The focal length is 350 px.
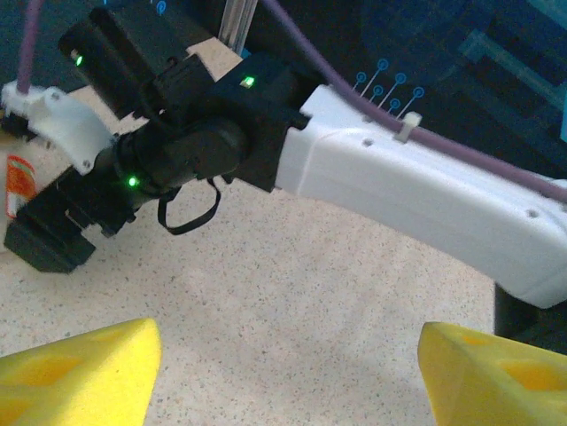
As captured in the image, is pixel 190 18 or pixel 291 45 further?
pixel 291 45

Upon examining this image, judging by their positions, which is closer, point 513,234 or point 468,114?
point 513,234

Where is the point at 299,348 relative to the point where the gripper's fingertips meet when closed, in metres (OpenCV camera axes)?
(0.017, 0.120, 0.299)

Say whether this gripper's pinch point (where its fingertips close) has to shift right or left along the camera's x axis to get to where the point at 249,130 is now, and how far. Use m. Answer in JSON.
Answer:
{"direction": "left", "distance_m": 0.021}

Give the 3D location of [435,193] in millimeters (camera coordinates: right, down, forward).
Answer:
(80, -10, 182)

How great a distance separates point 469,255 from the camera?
0.20 metres

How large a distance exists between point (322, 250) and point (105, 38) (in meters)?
0.35

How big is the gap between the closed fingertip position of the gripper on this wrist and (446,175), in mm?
132

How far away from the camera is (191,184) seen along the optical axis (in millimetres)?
456

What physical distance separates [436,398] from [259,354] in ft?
1.03

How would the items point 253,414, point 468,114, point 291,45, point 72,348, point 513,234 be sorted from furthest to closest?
point 291,45, point 468,114, point 253,414, point 513,234, point 72,348

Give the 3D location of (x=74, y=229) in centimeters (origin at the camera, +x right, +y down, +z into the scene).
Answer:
(-17.2, 1.4, 28.2)

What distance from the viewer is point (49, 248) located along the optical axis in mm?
269

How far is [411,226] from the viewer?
0.655ft

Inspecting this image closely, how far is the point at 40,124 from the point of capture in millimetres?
261

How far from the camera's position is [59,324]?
1.049 feet

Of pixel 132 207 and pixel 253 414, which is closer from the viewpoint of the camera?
pixel 132 207

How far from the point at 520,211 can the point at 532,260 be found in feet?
0.10

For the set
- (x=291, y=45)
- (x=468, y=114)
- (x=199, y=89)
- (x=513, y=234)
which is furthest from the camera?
(x=291, y=45)

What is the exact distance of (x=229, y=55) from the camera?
0.64 meters

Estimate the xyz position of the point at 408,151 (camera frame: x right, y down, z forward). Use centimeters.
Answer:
(6.9, -3.3, 18.8)

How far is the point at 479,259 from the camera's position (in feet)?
0.64

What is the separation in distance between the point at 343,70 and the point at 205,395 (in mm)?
533

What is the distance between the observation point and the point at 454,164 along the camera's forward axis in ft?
0.62

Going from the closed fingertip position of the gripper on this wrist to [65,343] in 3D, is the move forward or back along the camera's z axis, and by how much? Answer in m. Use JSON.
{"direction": "back", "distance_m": 0.018}

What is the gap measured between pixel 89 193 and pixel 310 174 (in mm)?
188
